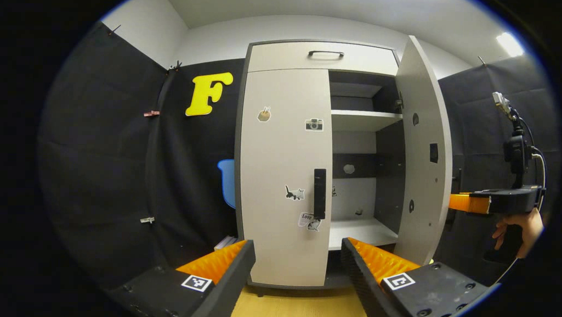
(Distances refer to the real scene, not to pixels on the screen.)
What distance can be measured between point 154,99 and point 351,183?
1.242m

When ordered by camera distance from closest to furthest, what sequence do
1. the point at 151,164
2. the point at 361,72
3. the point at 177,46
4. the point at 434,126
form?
the point at 434,126, the point at 361,72, the point at 151,164, the point at 177,46

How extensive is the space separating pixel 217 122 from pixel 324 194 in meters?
0.756

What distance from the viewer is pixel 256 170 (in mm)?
476

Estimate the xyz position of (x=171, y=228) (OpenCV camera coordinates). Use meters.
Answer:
(-0.704, 0.492, 0.875)

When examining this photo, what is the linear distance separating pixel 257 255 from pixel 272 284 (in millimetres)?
184

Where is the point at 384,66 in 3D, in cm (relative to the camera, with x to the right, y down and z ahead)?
(34.1, -35.6, 44.0)

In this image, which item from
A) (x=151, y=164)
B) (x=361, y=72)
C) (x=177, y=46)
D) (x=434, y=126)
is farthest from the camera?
(x=177, y=46)

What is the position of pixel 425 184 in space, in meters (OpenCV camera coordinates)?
(0.346, 0.071, 0.314)

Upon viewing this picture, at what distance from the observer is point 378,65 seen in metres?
0.444

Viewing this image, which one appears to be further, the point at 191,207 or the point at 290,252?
the point at 191,207

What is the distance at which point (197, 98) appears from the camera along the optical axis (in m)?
0.918

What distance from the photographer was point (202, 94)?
923mm

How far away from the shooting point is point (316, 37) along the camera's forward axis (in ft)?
4.009

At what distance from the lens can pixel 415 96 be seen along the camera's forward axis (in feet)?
1.086

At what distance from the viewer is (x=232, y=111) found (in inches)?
36.35

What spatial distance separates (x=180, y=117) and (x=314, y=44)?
2.777 ft

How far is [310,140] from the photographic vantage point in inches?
18.12

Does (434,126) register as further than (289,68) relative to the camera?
No

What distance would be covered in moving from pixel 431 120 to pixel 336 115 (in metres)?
0.279

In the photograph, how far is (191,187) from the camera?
2.922ft

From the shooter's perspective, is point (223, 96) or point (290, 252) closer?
point (290, 252)

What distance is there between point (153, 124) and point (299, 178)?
948mm
